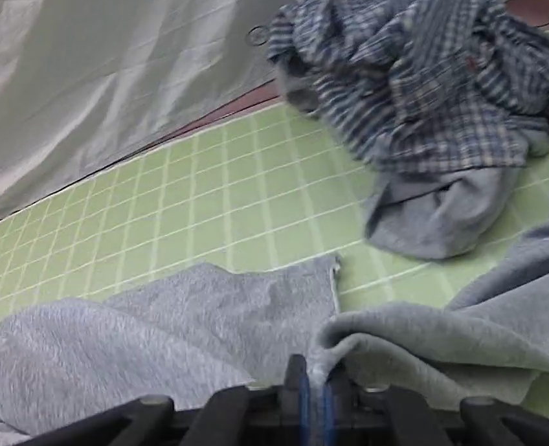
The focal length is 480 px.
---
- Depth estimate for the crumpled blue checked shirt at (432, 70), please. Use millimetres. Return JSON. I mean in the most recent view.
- {"result_mm": 311}
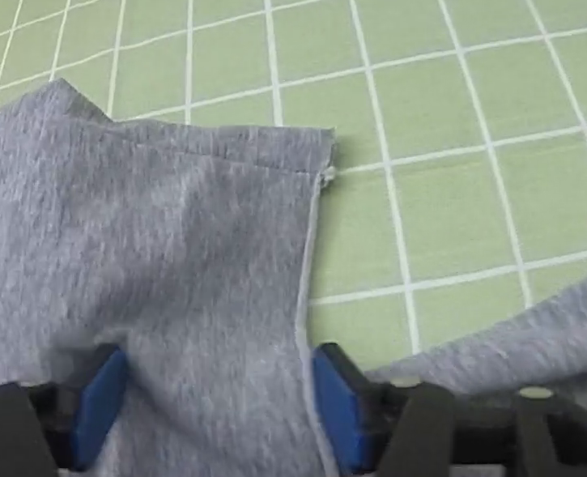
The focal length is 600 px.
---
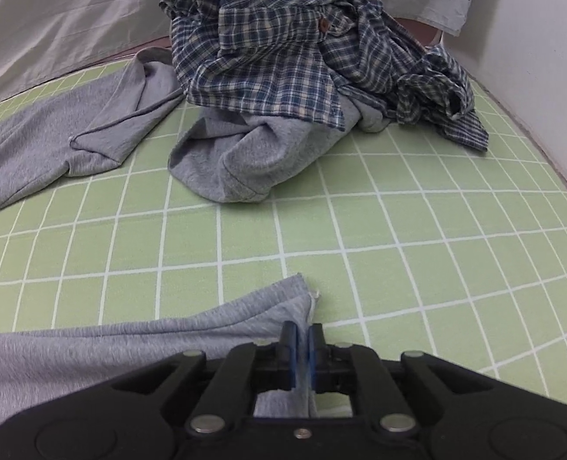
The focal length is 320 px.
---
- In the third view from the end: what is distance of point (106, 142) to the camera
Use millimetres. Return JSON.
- {"result_mm": 622}
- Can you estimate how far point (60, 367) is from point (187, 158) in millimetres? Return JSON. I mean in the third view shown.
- {"result_mm": 170}
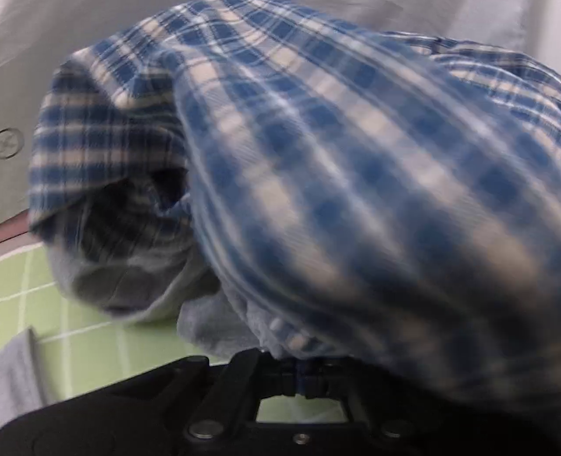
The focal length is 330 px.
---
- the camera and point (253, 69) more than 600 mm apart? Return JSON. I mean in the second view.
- {"result": false}
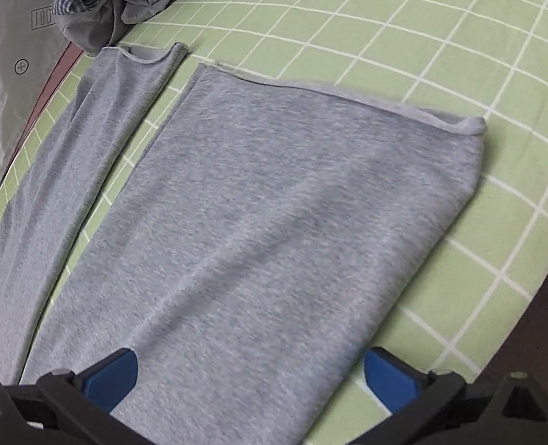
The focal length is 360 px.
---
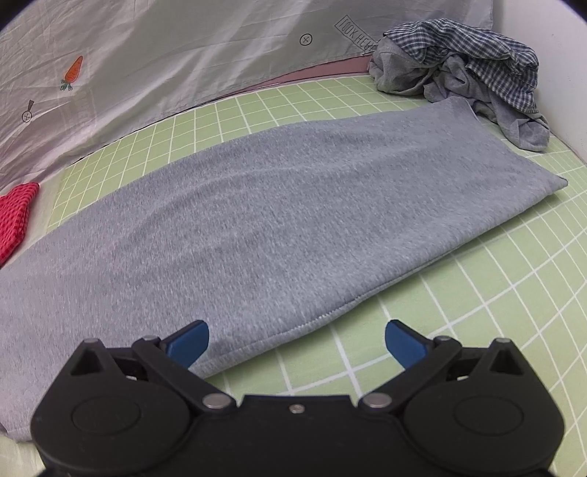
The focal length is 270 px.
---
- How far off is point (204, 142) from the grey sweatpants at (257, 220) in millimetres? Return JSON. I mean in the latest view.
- {"result_mm": 181}
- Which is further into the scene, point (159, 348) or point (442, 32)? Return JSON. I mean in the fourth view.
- {"result": "point (442, 32)"}
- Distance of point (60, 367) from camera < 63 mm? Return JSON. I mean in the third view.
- {"result": false}
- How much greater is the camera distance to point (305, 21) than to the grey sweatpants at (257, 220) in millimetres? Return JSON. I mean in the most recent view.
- {"result_mm": 144}
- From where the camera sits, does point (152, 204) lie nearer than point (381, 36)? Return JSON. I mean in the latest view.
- {"result": true}
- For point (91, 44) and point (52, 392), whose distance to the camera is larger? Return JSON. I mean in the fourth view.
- {"result": "point (91, 44)"}
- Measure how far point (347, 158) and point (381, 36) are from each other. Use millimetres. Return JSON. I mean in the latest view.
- {"result_mm": 427}
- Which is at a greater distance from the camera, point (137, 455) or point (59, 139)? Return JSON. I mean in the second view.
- {"result": "point (59, 139)"}
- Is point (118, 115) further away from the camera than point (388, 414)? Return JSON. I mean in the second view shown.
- {"result": true}
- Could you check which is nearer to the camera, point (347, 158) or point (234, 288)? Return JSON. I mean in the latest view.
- {"result": "point (234, 288)"}
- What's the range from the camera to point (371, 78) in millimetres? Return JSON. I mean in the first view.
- {"result_mm": 319}
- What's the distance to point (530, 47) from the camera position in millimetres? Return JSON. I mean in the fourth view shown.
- {"result_mm": 212}
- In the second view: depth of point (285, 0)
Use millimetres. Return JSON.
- {"result_mm": 262}
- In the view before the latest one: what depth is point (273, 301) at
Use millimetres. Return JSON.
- {"result_mm": 180}
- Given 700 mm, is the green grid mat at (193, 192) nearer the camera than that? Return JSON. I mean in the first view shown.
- {"result": true}
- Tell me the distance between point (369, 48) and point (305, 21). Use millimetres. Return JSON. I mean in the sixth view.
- {"result_mm": 160}
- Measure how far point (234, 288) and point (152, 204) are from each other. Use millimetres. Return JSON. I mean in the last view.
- {"result_mm": 150}
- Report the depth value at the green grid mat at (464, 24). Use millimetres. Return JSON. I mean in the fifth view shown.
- {"result_mm": 181}
